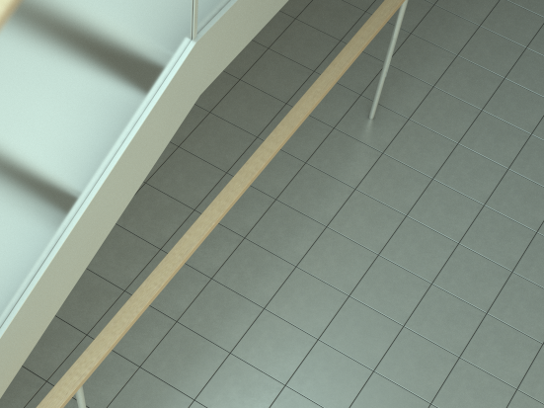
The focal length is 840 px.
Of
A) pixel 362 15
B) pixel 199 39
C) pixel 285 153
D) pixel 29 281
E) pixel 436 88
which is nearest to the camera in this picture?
pixel 29 281

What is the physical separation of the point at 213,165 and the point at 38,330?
2.24 m

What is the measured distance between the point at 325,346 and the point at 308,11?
2.44 meters

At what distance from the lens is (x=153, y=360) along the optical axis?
4077mm

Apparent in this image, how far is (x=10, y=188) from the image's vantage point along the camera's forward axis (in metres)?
2.38

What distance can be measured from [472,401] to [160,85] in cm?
223

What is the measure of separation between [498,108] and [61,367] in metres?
3.06

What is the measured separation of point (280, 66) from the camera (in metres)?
5.50

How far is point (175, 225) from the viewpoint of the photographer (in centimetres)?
463

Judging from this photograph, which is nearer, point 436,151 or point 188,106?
point 188,106

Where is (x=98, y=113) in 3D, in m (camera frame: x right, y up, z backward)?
(-0.52, 0.26, -2.66)

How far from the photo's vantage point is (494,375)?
13.9ft

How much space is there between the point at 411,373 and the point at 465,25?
2595 mm

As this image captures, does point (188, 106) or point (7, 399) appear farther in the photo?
point (7, 399)

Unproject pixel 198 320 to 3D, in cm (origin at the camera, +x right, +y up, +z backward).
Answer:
(-37, -57, -426)

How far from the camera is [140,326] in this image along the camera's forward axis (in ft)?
13.8

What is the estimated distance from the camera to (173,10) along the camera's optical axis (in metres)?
2.82

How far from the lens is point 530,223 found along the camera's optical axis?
490cm

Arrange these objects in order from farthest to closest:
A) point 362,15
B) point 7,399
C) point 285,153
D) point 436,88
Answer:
point 362,15, point 436,88, point 285,153, point 7,399

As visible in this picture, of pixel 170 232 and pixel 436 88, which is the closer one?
pixel 170 232

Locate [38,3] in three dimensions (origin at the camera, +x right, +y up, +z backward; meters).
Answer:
(-0.56, 0.46, -2.20)

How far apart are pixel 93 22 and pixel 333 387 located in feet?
7.43

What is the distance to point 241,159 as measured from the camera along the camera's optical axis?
4.99m
